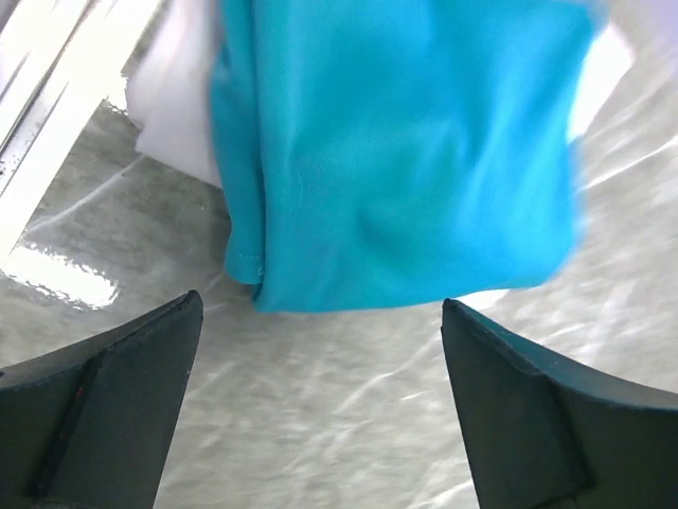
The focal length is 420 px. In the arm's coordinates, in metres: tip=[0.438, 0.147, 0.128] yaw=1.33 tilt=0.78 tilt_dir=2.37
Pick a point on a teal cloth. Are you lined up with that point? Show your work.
Teal cloth: at (396, 159)
Where the gripper would land if lowered straight down: (269, 267)
Error right in the picture ≈ 0.060 m
Error up in the picture ≈ 0.052 m
Picture right, in the arm's axes = (cos(yaw), sin(yaw)) = (cos(1.33), sin(1.33)) = (0.238, 0.971)
Picture up, in the arm's axes = (-sin(yaw), cos(yaw)) = (-0.971, 0.238)
Move = error right * picture right + error up * picture up = 0.060 * (0.238, 0.971) + 0.052 * (-0.971, 0.238) = (-0.036, 0.071) m
New position = tip + move = (0.438, 0.147) + (-0.036, 0.071) = (0.402, 0.218) m
Distance to move = sqrt((-0.036)^2 + 0.071^2) = 0.080 m
Lined up (within 0.02 m)? 0.080 >= 0.02, so no
